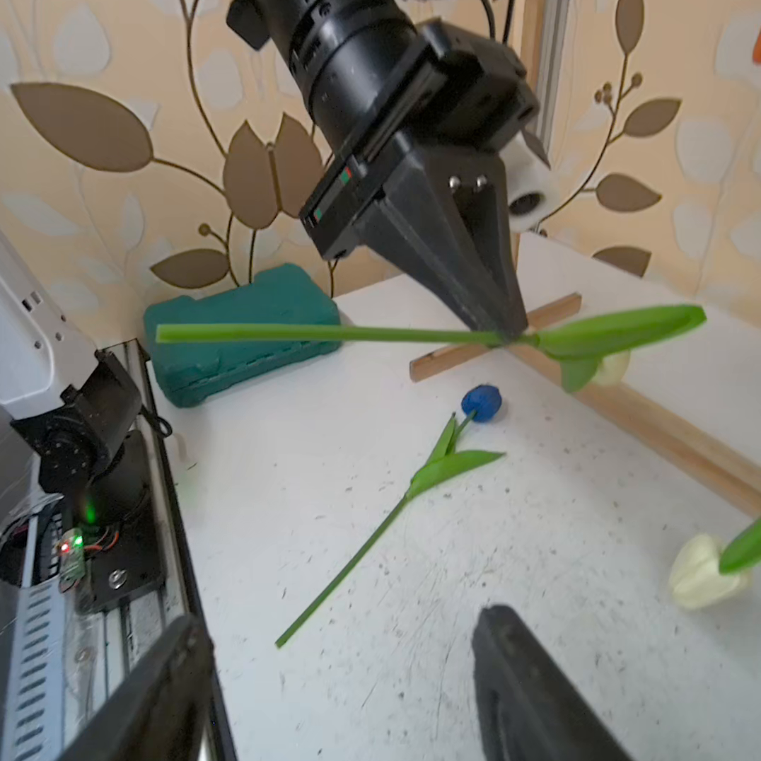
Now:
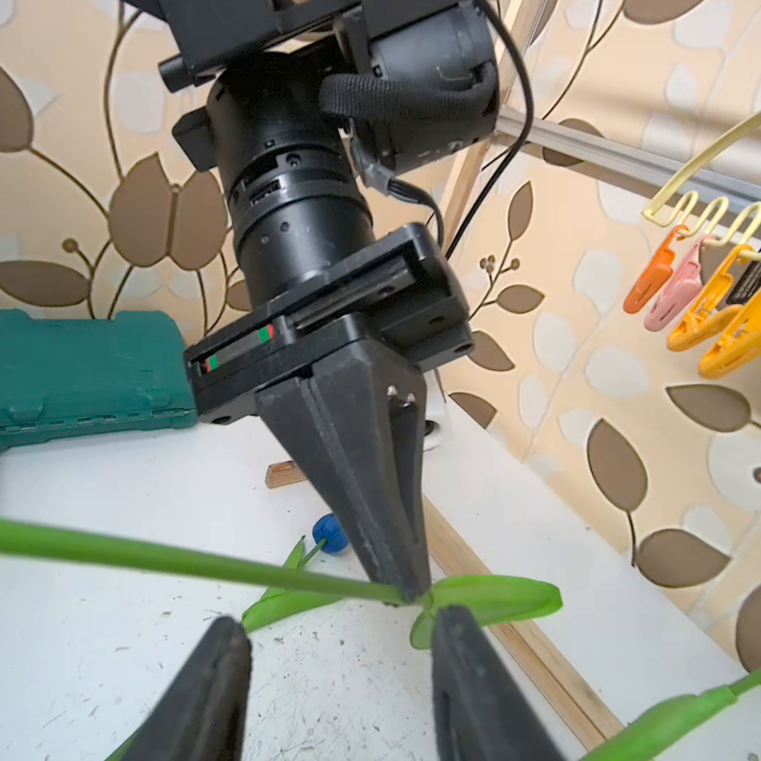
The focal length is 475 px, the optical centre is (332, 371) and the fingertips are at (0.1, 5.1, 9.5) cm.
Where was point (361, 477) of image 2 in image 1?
[444, 259]
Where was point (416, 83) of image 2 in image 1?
out of view
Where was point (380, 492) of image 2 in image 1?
[462, 265]
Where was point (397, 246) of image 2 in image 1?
[419, 53]
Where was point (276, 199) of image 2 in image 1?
[323, 53]
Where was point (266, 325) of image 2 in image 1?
[344, 169]
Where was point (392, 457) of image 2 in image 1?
[469, 237]
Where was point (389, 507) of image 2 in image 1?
[472, 274]
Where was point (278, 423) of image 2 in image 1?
[374, 242]
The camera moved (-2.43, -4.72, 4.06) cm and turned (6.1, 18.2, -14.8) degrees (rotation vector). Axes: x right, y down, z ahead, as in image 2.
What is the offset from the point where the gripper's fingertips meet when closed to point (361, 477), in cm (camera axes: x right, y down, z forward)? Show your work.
Same point in image 1: (444, 259)
Lens distortion: small, but non-square pixels can throw off triangulation
Depth by eye ≈ 15.0 cm
Right of the camera ≈ 0.9 cm
Down from the camera ≈ 3.1 cm
From the fingertips = (right, down, depth) - fingertips = (0.9, 3.1, 15.0) - (0.1, 5.1, 9.5) = (0.8, -2.0, 5.5) cm
Between the fingers? no
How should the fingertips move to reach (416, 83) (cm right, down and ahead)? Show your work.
Same point in image 1: out of view, so can't triangulate
Depth by eye ≈ 18.2 cm
Right of the camera ≈ 3.2 cm
Down from the camera ≈ -10.3 cm
From the fingertips = (right, down, depth) - fingertips = (3.2, -10.3, 18.2) - (0.1, 5.1, 9.5) = (3.1, -15.4, 8.7) cm
Between the fingers? no
